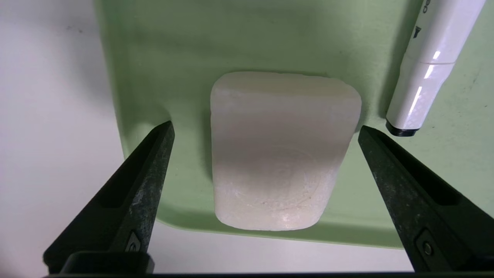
**The white soap bar is how far from the camera (metres)? Just the number.**
0.107

**Grasp planning: width of the white soap bar (metres)? Just the number.**
0.058

**Depth to the green tray, please. In metres, please. Just the number.**
0.103

